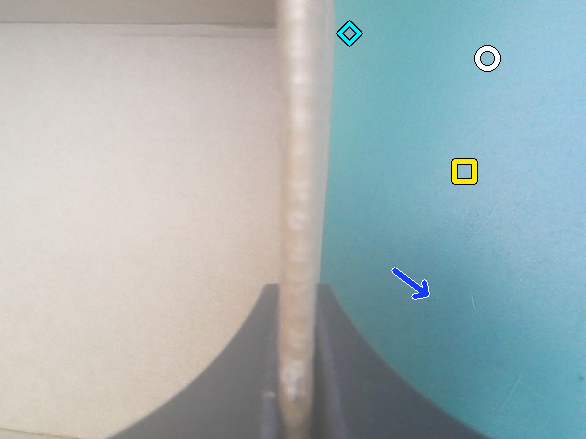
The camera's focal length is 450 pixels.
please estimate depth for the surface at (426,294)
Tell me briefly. I'd say 342 mm.
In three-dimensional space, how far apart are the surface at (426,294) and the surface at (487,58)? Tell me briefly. 195 mm or so.
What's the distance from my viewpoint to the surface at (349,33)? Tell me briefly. Around 431 mm.
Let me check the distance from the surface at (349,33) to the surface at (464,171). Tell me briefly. Roughly 176 mm.
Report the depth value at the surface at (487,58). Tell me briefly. Somewhere near 367 mm.
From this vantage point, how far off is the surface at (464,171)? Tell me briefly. Looks like 352 mm.
